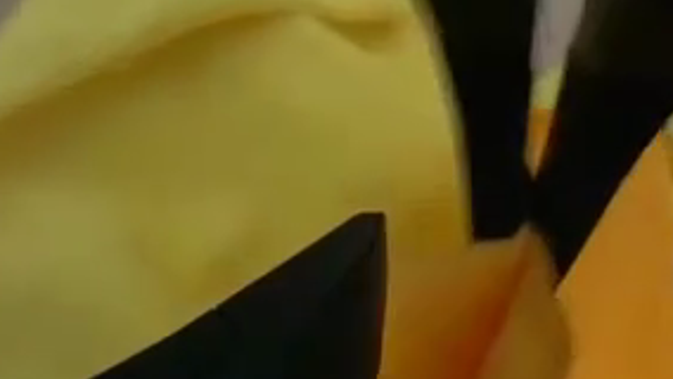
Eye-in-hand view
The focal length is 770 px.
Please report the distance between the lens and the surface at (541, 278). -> 0.137m.
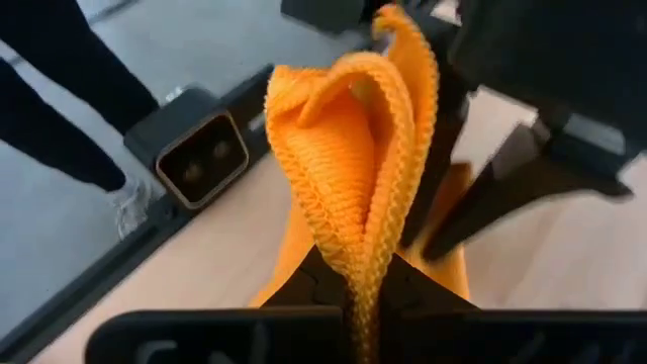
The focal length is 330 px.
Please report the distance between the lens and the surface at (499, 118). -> 0.207m.
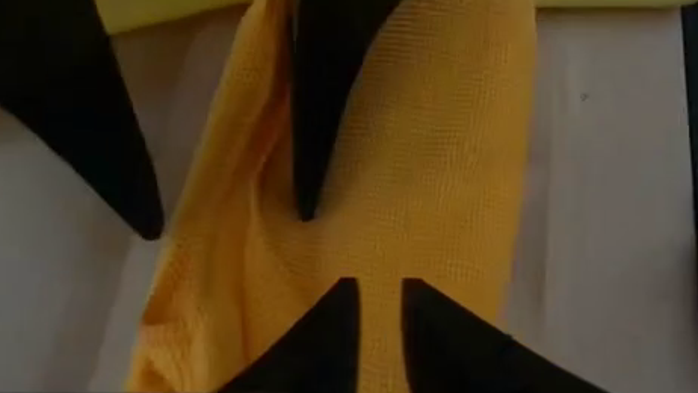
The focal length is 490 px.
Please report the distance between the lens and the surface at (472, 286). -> 0.143m.
